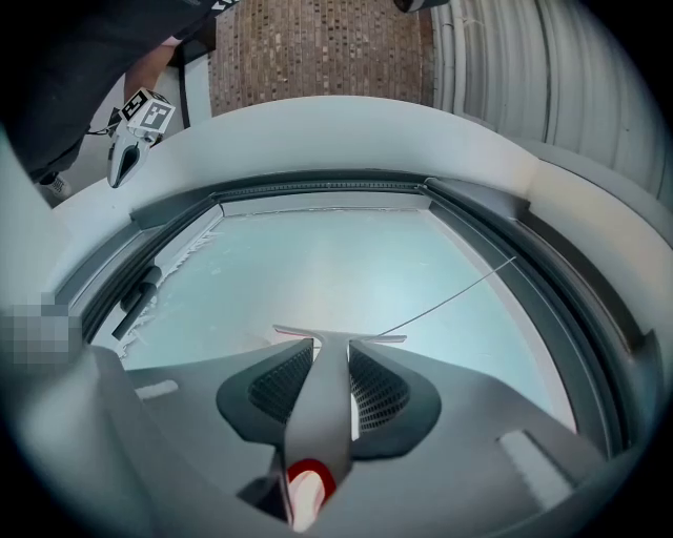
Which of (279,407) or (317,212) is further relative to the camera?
(317,212)

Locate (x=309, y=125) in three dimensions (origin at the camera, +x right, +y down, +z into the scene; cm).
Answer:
(-8.5, -45.4, 41.2)

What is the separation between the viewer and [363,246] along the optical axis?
0.346 metres

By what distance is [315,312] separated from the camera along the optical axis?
0.223 meters

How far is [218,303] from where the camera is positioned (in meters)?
0.237

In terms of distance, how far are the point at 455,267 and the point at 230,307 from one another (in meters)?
0.422

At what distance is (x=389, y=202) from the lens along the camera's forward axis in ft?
1.701

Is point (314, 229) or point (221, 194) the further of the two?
point (221, 194)

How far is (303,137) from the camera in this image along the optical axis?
0.435 meters

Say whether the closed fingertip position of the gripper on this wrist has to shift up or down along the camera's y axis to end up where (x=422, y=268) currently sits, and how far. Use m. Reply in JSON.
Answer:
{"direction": "up", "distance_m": 0.048}

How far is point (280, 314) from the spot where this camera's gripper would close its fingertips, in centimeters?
13.8

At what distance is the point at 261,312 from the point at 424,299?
25.1 centimetres

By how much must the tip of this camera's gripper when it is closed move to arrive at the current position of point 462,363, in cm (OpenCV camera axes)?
(16.2, 6.7, 4.0)

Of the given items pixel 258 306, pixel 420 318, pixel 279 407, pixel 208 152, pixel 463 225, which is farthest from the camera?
pixel 208 152

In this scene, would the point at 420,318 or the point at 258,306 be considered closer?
the point at 420,318

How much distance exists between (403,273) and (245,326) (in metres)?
0.272

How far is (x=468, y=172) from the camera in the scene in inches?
21.65

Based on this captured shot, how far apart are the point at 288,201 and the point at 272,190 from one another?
0.068 metres

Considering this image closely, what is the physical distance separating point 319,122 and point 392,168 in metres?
0.313

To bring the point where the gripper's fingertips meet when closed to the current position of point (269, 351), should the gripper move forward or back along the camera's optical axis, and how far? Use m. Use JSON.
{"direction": "back", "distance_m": 0.024}

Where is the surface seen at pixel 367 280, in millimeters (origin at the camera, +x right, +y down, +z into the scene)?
(54, 24, 267)

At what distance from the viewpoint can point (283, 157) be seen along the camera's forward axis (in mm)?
469

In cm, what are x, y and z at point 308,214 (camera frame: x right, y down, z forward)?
(-8.9, -16.6, 49.9)

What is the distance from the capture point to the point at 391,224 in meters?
0.423

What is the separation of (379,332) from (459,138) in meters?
0.798

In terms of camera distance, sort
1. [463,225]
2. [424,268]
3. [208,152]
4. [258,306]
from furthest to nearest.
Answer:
[208,152] > [463,225] > [424,268] > [258,306]

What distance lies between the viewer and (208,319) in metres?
0.211
